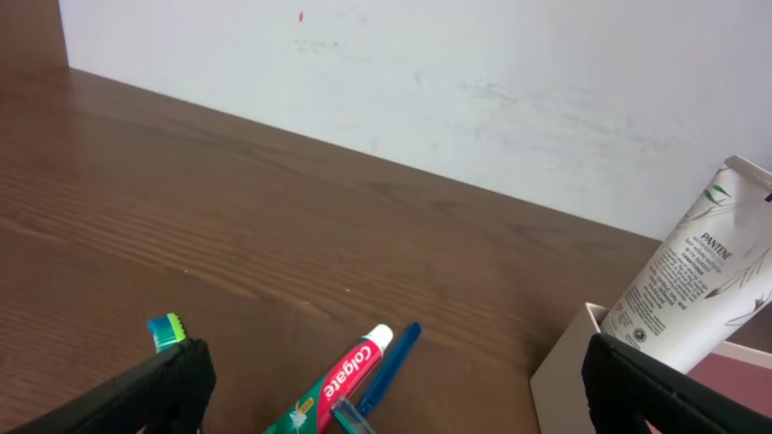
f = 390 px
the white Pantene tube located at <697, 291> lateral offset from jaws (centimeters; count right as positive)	16.2
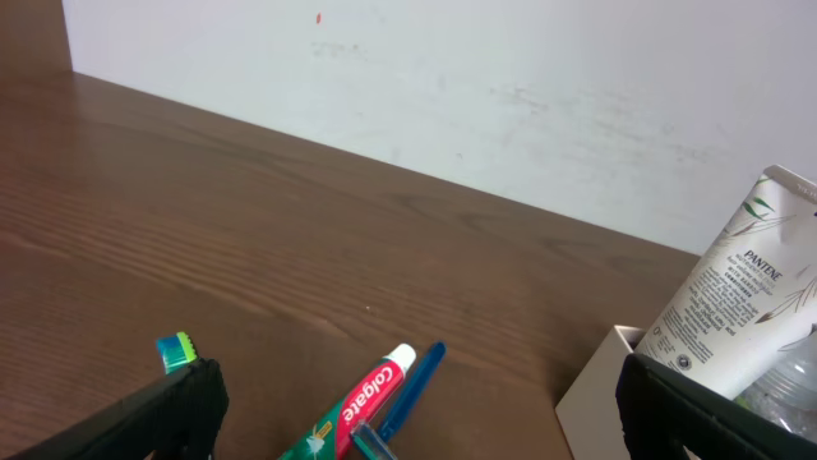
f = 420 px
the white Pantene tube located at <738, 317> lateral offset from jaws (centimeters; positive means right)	16.2
